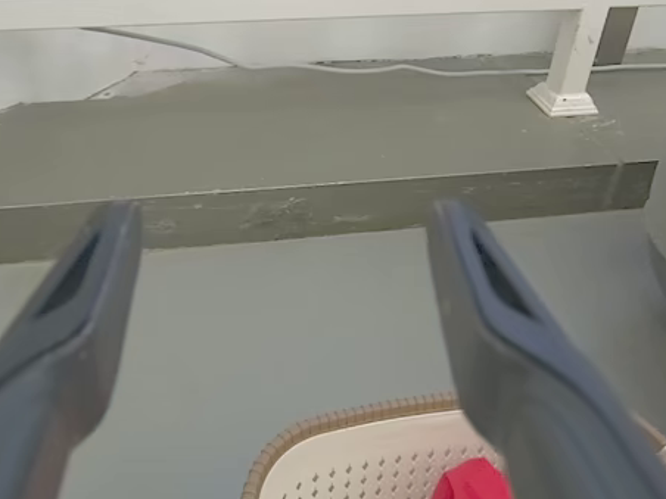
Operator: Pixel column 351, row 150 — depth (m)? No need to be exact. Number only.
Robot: 0.87
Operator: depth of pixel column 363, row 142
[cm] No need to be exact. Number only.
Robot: 88
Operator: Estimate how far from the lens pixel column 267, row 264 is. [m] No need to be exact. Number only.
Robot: 0.80
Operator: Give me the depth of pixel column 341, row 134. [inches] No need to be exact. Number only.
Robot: 35
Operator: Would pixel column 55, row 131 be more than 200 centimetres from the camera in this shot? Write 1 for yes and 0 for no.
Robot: 0
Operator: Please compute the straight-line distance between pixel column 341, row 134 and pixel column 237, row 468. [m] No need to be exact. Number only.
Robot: 0.45
